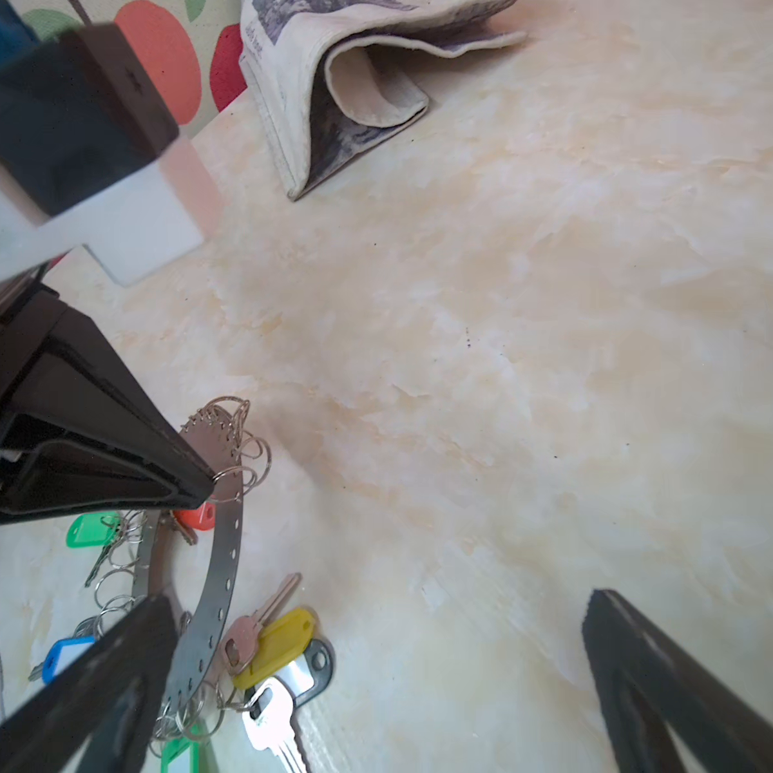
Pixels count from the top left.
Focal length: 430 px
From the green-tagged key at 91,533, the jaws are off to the right as seen in the photo.
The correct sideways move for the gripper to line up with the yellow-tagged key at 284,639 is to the left.
